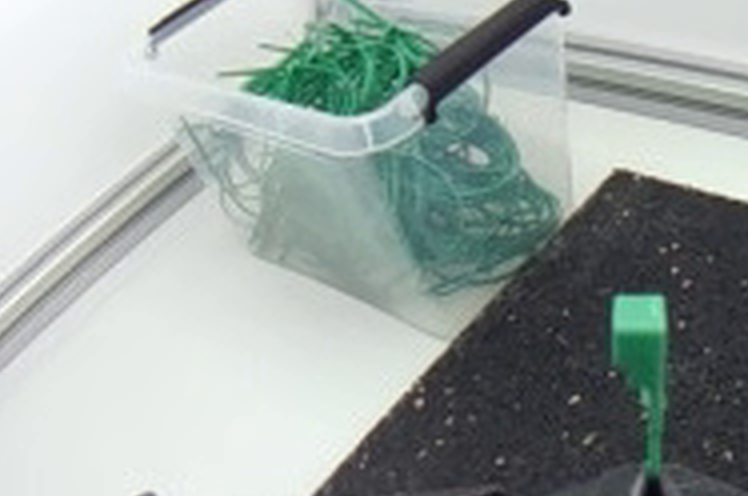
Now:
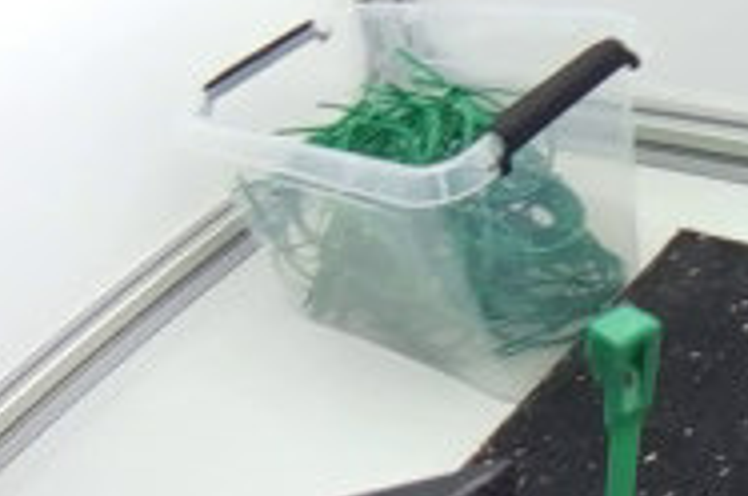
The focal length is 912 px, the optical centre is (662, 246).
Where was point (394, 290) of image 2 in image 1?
[331, 230]
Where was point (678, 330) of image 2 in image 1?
[609, 273]
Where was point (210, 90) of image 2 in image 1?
[154, 33]
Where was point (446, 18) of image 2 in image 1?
out of view
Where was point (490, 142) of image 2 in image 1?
[415, 92]
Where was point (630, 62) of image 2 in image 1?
[560, 8]
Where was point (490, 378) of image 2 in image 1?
[423, 316]
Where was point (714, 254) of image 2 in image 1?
[647, 195]
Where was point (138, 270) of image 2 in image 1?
[89, 208]
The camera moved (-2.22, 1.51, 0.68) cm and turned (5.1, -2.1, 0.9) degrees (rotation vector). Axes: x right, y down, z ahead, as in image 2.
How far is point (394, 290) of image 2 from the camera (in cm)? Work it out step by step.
Same point in image 1: (331, 230)
Lens distortion: too large to triangulate
Estimated depth ≈ 52.2 cm
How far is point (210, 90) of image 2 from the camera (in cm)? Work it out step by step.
Same point in image 1: (154, 33)
Lens distortion: too large to triangulate
Estimated depth ≈ 56.9 cm
